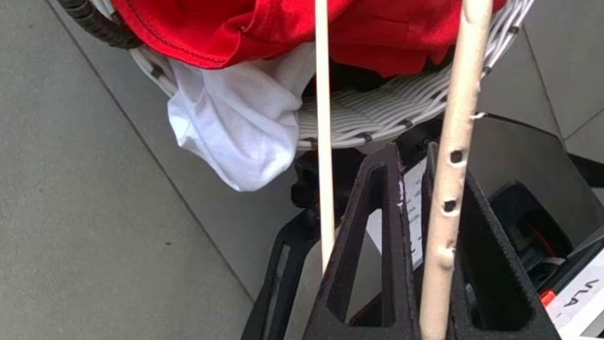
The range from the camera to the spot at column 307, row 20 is 30.4cm.
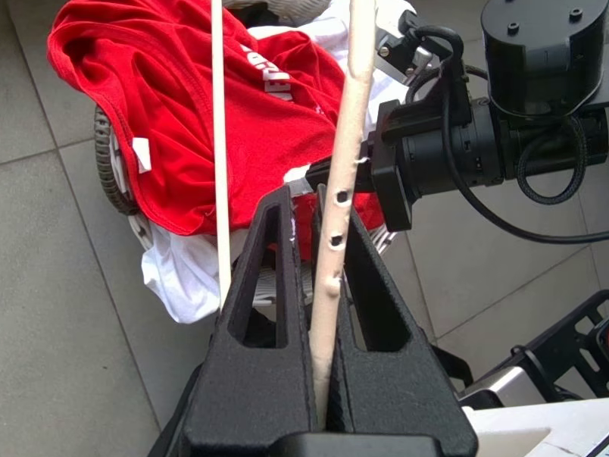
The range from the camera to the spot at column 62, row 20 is 42.7cm.
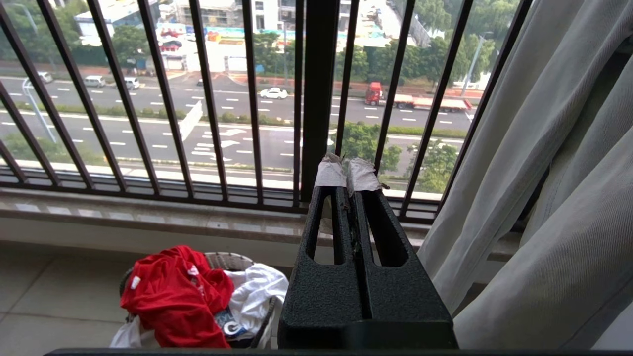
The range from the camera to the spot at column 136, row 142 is 101.8cm.
